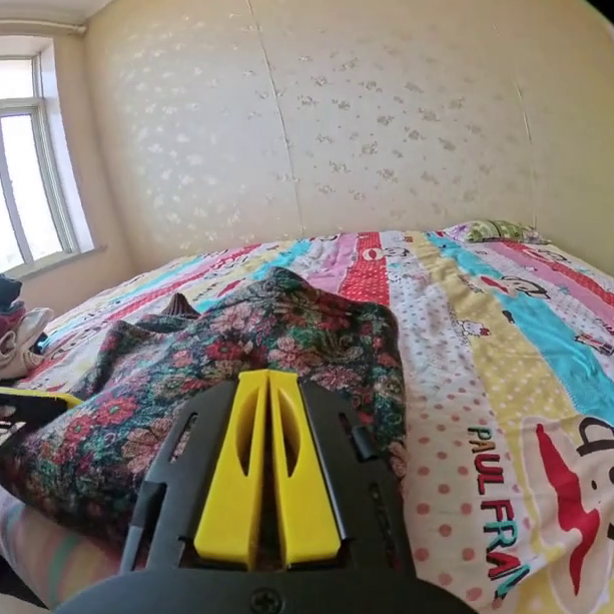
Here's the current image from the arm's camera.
the spot at (496, 253) camera distance	1.0 metres
the spot at (487, 226) camera distance	1.3 metres
the spot at (374, 191) camera distance	1.6 metres
the spot at (140, 279) camera distance	1.4 metres
the spot at (100, 240) camera distance	1.8 metres
